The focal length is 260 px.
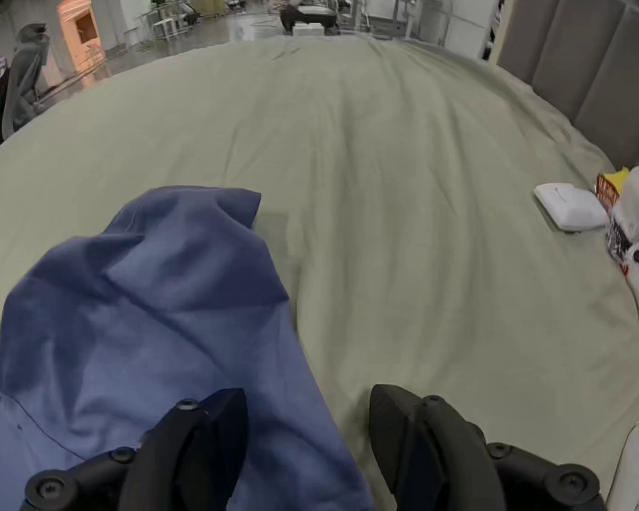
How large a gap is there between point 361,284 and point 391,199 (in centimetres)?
6.1

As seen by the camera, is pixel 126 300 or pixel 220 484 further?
pixel 126 300

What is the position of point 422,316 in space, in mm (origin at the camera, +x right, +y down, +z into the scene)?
(47, 27, 111)

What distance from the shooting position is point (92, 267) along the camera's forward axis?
0.110 meters

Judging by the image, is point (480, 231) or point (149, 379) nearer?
point (149, 379)

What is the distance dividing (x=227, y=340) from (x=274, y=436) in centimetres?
4.8

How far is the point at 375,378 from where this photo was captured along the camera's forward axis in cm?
9.7

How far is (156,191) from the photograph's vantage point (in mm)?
128

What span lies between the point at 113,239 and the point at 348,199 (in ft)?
0.448

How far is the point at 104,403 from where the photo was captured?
8.6 cm

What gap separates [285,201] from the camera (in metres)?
0.147

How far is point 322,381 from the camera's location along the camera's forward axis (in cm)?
9.5

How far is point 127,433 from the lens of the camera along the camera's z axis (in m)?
0.084

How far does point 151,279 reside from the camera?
0.110m

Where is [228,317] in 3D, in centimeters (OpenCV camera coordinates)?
(-4.3, 2.8, 11.5)

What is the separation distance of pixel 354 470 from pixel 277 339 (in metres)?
0.066

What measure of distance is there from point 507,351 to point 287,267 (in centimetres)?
11.8

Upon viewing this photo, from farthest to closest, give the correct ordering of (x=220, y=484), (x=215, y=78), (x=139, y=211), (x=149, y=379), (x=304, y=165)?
(x=215, y=78) → (x=304, y=165) → (x=139, y=211) → (x=149, y=379) → (x=220, y=484)

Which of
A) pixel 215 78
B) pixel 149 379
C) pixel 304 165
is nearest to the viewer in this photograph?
pixel 149 379

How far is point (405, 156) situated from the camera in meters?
0.176

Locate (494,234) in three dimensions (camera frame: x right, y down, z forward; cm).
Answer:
(11.0, -1.5, 14.1)

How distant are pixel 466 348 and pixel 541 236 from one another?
117 mm

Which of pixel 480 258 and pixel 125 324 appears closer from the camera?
pixel 125 324
